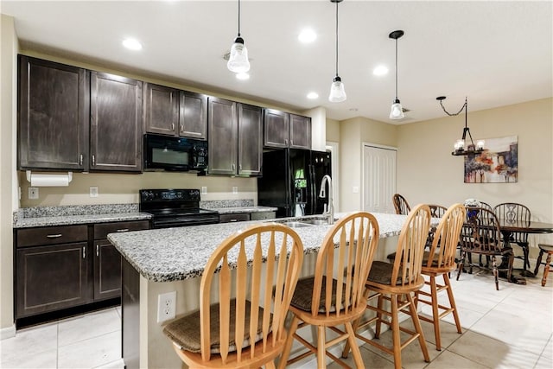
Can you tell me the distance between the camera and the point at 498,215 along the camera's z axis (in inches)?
192

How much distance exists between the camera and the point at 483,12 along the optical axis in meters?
2.32

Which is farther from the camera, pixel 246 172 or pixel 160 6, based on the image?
pixel 246 172

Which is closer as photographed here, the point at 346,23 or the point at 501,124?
the point at 346,23

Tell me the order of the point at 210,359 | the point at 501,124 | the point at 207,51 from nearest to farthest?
the point at 210,359, the point at 207,51, the point at 501,124

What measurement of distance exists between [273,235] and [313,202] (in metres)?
3.43

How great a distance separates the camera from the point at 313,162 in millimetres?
4500

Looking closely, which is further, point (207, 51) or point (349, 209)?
point (349, 209)

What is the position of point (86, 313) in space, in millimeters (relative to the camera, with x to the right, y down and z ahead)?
(-1829, 1241, 2830)

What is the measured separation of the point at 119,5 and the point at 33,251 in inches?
84.5

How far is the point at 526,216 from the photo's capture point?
4633 mm

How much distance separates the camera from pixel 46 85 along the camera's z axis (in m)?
2.76

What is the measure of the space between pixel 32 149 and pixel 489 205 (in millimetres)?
6398

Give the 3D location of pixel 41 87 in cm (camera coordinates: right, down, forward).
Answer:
(-219, -90, 274)

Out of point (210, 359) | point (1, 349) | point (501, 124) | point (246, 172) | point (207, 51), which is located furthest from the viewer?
point (501, 124)

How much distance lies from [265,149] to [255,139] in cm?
28

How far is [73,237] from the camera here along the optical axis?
2.71 m

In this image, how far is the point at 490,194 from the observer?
5.10 m

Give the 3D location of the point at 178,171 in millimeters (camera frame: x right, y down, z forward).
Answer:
(-1211, -160, 3625)

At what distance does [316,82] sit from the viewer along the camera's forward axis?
387 centimetres

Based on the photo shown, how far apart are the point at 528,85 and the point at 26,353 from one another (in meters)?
6.14

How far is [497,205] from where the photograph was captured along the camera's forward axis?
4.93m

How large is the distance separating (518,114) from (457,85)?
1.76 meters
